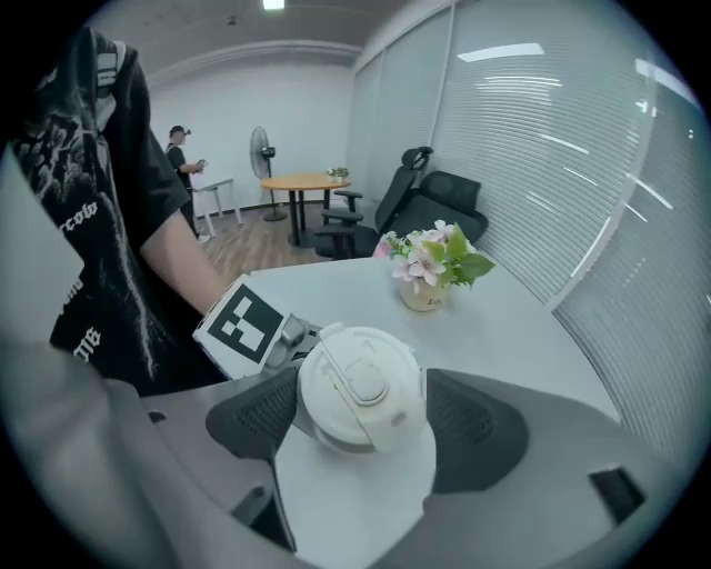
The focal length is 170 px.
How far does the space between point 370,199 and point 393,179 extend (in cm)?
86.3

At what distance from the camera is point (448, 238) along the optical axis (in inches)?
12.05

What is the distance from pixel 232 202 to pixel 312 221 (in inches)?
73.81

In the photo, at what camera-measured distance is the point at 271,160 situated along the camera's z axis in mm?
2420

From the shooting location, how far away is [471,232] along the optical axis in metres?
0.70

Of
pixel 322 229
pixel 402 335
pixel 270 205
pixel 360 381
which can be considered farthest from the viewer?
pixel 270 205

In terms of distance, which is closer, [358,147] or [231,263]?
[231,263]

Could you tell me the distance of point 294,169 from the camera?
8.681 feet

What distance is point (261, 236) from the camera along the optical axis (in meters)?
2.23

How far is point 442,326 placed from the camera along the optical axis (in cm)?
37.8

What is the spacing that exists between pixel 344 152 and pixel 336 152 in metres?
0.17

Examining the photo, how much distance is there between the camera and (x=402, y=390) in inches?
3.48

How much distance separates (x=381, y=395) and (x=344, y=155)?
363.4 cm

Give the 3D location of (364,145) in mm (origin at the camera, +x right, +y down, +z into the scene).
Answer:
(91, -1938, 1868)

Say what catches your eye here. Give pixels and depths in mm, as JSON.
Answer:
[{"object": "round white lid", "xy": [361, 383], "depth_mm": 88}]

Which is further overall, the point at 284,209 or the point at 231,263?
the point at 284,209

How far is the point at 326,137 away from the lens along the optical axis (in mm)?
2376

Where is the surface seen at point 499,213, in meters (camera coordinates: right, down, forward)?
(0.678, -0.355, 0.626)
